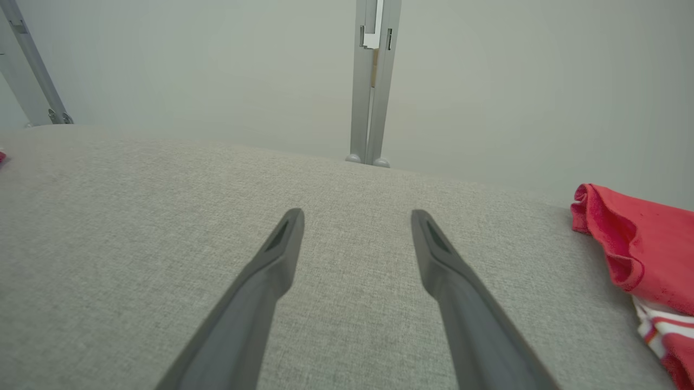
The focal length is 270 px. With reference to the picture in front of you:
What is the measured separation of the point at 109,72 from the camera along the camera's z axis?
69.9 centimetres

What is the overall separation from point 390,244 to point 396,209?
4.9 centimetres

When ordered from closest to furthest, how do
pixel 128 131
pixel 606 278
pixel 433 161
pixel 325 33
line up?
pixel 606 278 < pixel 128 131 < pixel 325 33 < pixel 433 161

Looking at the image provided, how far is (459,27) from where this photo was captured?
46.0 cm

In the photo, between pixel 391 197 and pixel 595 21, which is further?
pixel 595 21

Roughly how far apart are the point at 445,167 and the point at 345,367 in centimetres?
54.1

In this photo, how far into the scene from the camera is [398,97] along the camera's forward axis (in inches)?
21.65

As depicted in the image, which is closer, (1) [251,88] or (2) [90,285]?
(2) [90,285]

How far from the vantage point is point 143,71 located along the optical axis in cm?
67.0

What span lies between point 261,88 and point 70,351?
1.925 ft

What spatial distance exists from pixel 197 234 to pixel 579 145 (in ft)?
2.156

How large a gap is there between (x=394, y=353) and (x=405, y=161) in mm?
520

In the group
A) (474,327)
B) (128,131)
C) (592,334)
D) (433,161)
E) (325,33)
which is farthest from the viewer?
(433,161)

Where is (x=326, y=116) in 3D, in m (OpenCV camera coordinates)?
(-0.045, -0.177, 0.611)

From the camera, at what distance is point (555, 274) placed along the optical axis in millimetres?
191

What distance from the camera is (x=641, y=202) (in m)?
0.237

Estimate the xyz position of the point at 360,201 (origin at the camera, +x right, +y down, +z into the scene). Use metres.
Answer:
(0.013, 0.007, 0.253)

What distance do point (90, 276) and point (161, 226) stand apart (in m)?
0.053

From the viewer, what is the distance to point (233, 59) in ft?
1.951

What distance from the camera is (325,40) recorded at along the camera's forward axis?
1.727 feet

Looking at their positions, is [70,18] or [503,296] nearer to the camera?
[503,296]

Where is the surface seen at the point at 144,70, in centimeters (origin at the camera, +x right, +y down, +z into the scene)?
(-51.5, -31.9, 66.7)

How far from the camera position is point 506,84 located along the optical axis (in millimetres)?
487
